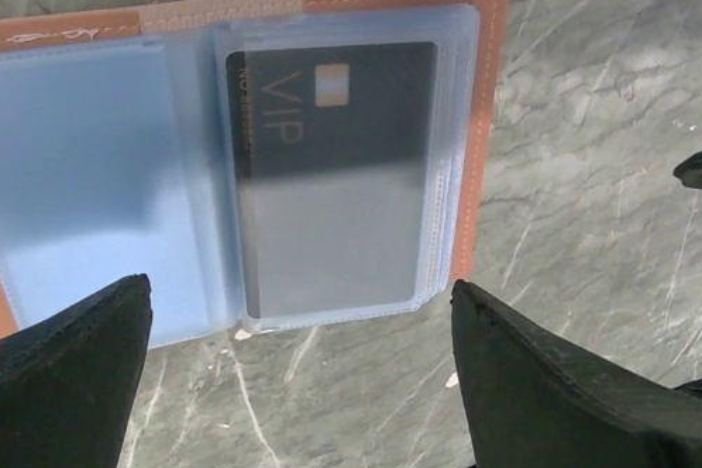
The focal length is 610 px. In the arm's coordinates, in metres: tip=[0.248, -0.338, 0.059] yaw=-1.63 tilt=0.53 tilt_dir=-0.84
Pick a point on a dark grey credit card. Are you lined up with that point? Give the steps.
Dark grey credit card: at (334, 181)
Spot straight below the gripper: (262, 230)
Error right in the image: about 0.020 m
Error up in the image: about 0.014 m
Image right, in the arm's axes = (cos(yaw), sin(yaw)) = (cos(-1.63), sin(-1.63)) = (-0.059, -0.998)
Image up, in the arm's axes = (-sin(yaw), cos(yaw)) = (0.998, -0.059)
Move = error right * image right + error up * image up = 0.020 * (-0.059, -0.998) + 0.014 * (0.998, -0.059) = (0.013, -0.021) m
New position = tip + move = (0.248, -0.338) + (0.013, -0.021) = (0.261, -0.359) m
Distance to move = sqrt(0.013^2 + (-0.021)^2) = 0.025 m
Lined up (within 0.02 m)? 0.025 >= 0.02, so no
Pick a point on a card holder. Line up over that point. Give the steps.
Card holder: at (66, 159)
Spot straight below the gripper: (262, 230)
Error right in the image: about -0.048 m
Error up in the image: about 0.027 m
Image right, in the arm's axes = (cos(yaw), sin(yaw)) = (cos(-1.63), sin(-1.63)) = (-0.059, -0.998)
Image up, in the arm's axes = (-sin(yaw), cos(yaw)) = (0.998, -0.059)
Move = error right * image right + error up * image up = -0.048 * (-0.059, -0.998) + 0.027 * (0.998, -0.059) = (0.030, 0.046) m
New position = tip + move = (0.248, -0.338) + (0.030, 0.046) = (0.278, -0.292) m
Distance to move = sqrt(0.030^2 + 0.046^2) = 0.055 m
Lined up already (within 0.02 m)? 0.055 >= 0.02, so no
